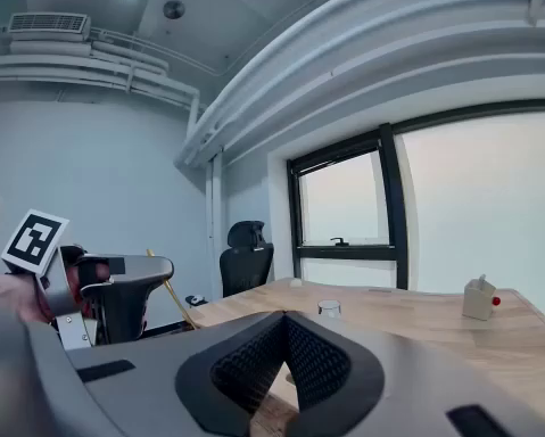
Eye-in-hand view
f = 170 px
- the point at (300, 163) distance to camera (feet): 4.9
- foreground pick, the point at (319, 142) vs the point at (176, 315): point at (319, 142)
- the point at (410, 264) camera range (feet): 2.8
